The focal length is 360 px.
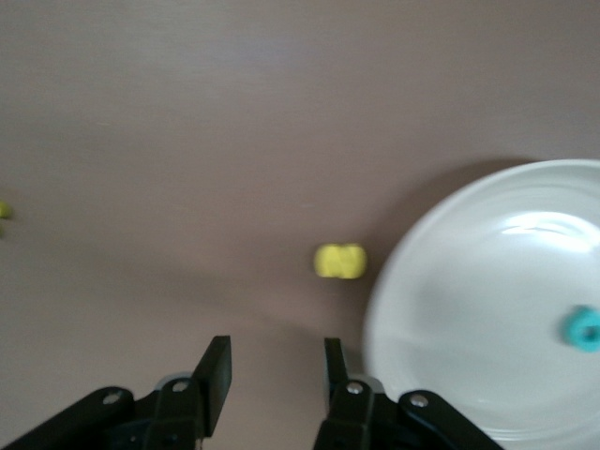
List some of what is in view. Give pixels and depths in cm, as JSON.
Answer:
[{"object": "plate", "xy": [487, 394], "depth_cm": 23.0}]

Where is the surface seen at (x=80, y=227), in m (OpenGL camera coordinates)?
(-0.135, -0.001, -0.219)

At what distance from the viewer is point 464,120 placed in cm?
20.3

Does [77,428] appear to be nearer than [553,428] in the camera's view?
Yes

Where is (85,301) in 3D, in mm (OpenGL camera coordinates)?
(-137, -48, -228)

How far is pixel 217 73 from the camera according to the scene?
20.1cm

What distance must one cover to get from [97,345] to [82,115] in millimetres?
144

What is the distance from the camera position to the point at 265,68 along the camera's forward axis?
0.201 m

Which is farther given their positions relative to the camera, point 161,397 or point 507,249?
point 507,249

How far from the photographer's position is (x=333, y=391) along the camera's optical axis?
0.119 m

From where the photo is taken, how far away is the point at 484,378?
22.8 cm

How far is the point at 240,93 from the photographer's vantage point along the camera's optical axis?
203 millimetres

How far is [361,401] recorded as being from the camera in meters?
0.109

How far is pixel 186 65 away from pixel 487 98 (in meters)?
0.169

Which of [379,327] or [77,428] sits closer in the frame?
[77,428]

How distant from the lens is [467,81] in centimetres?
20.0

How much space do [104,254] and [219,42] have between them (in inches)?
5.63

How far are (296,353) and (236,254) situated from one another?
0.075m
